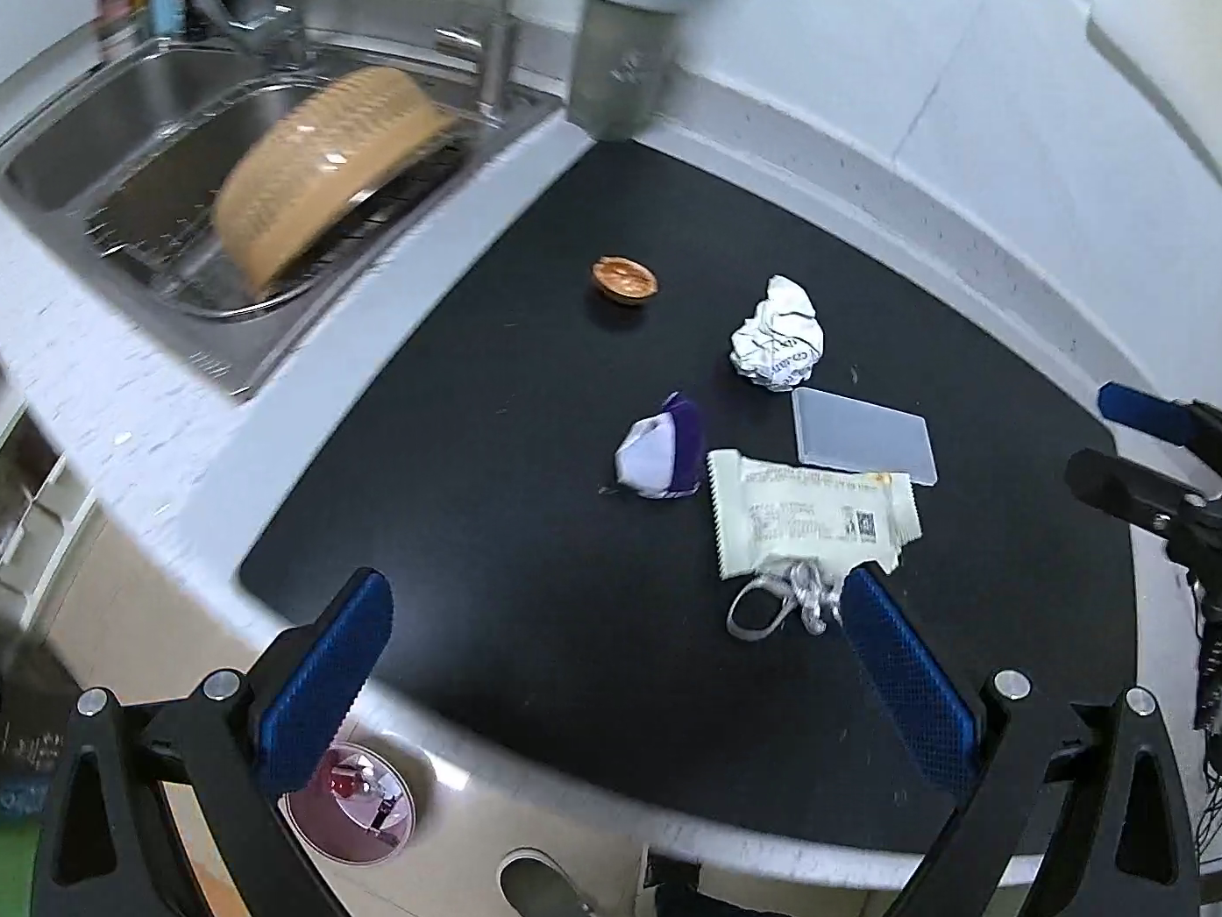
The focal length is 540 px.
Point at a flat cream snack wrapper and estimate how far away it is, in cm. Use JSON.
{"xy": [806, 515], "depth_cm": 24.4}
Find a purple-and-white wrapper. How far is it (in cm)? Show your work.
Position in the image: (657, 449)
Edge pixels: (659, 411), (659, 500)
Size in the image = 500 − 411 = 89 px
True size ≈ 4.3 cm
Depth = focal length × true size ÷ size in the image = 540 × 4.3 ÷ 89 = 26.1 cm
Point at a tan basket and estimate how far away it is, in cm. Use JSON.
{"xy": [323, 159], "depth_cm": 26.2}
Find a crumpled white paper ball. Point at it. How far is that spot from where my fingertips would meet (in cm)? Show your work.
Where the fingertips would meet: at (610, 561), depth ≈ 13.1 cm
Crumpled white paper ball: at (775, 344), depth ≈ 28.5 cm
Ahead = object depth − fingertip depth = 28.5 − 13.1 = 15.4 cm
Right of the fingertips ≈ 9.0 cm
Down from the fingertips ≈ -7.7 cm
Straight-line distance = √(ahead² + right² + down²) = √(15.4² + 9.0² + (-7.7)²) = 19.4 cm
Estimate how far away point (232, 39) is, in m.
0.34
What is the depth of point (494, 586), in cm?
22.3
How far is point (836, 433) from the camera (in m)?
0.30
